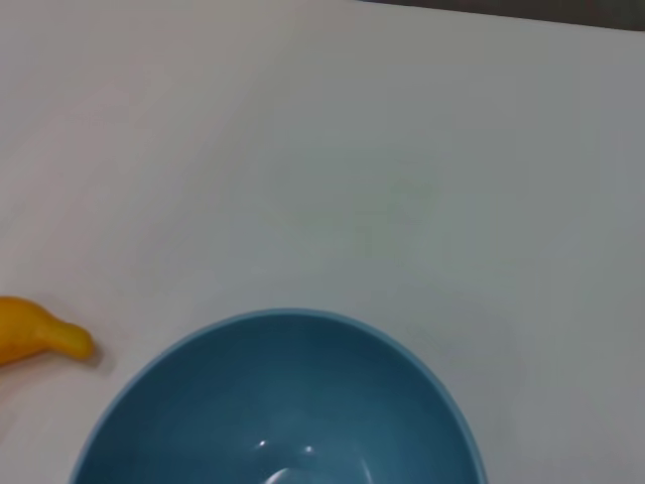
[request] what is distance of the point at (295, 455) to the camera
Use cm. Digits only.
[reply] 27.5
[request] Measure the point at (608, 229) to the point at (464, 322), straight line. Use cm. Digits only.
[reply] 9.5
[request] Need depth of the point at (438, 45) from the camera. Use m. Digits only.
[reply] 0.438
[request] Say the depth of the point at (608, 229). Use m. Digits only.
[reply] 0.327
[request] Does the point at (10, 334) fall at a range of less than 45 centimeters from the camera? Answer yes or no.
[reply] Yes
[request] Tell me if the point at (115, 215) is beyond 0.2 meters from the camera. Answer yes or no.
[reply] Yes
